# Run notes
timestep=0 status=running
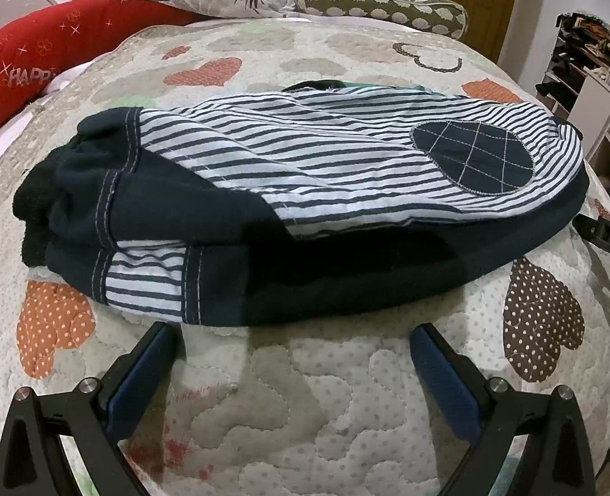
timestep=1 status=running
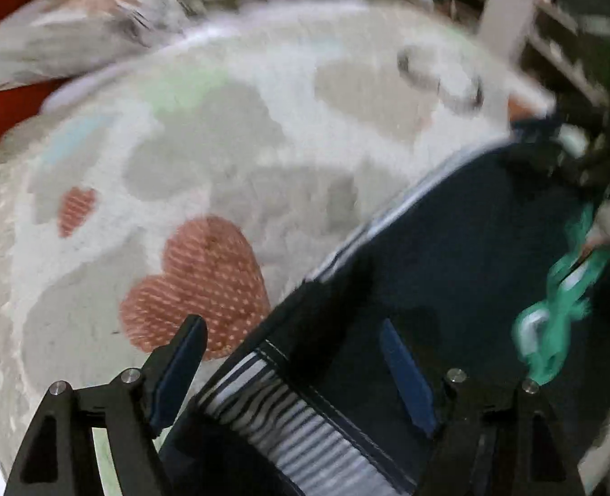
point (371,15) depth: 30.8cm
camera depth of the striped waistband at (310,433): 11.2cm
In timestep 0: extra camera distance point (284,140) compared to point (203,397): 5.4cm
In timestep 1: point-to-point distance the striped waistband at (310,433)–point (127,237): 15.9cm
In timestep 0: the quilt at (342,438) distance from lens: 8.1cm
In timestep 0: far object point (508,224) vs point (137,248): point (508,224)
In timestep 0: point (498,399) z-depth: 5.7cm
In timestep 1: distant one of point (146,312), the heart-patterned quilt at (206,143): the heart-patterned quilt at (206,143)
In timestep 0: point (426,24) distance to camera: 43.8cm
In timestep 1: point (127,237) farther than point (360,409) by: 3.7cm
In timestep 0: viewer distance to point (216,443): 7.7cm
